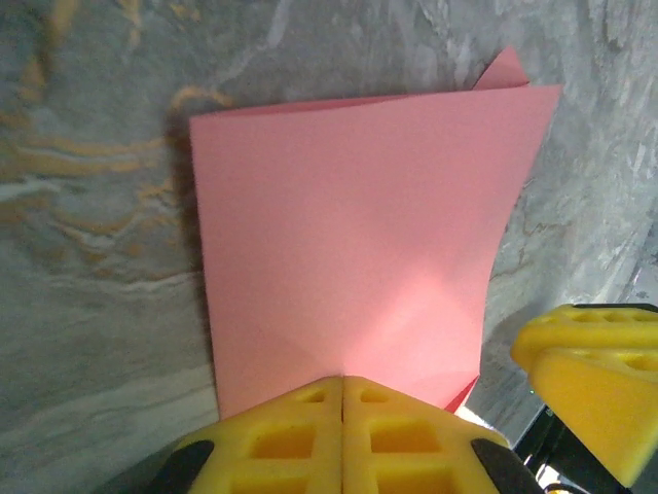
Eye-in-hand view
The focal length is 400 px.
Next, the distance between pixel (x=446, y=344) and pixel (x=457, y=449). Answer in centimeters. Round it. Approx. 7 cm
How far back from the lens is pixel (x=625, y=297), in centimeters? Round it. Approx. 55 cm
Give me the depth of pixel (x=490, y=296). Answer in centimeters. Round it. Approx. 15 cm
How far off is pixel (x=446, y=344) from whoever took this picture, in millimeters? Approx. 124 mm
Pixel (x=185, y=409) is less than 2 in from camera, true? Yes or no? No
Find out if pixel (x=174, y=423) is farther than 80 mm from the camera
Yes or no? No
